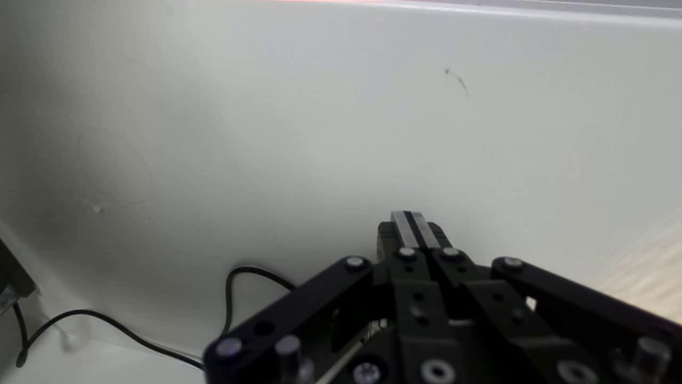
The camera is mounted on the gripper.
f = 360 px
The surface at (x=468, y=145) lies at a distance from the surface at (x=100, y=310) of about 593 mm.
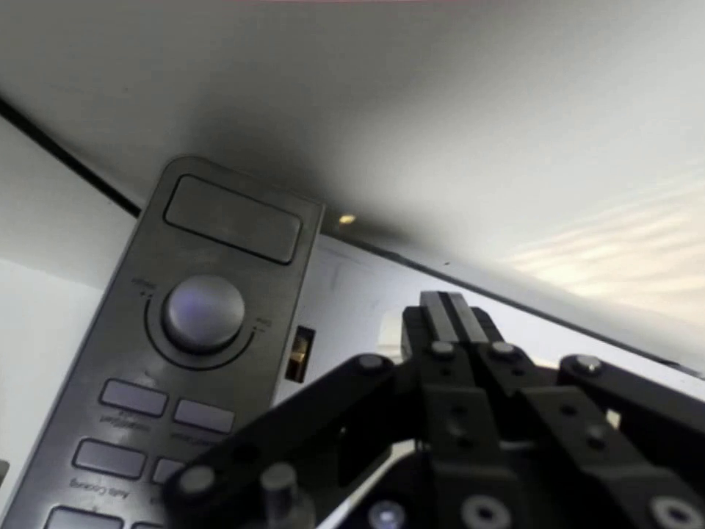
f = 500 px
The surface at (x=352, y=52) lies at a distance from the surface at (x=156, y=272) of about 119 mm.
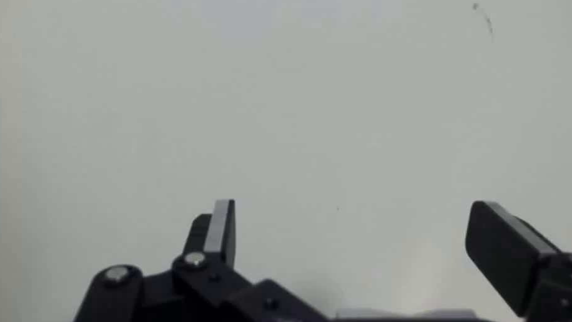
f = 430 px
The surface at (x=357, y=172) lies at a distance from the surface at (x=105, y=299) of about 181 mm.
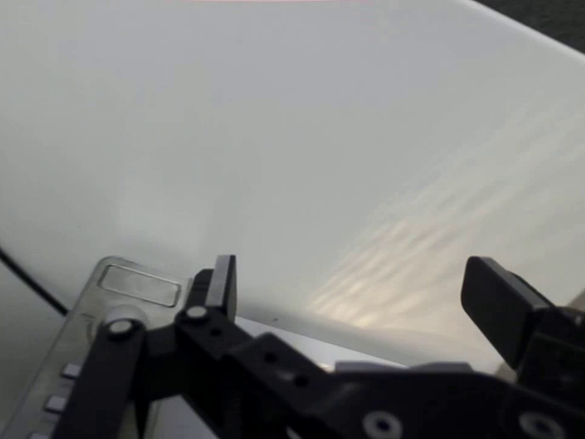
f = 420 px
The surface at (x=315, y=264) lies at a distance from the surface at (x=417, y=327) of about 133 mm.
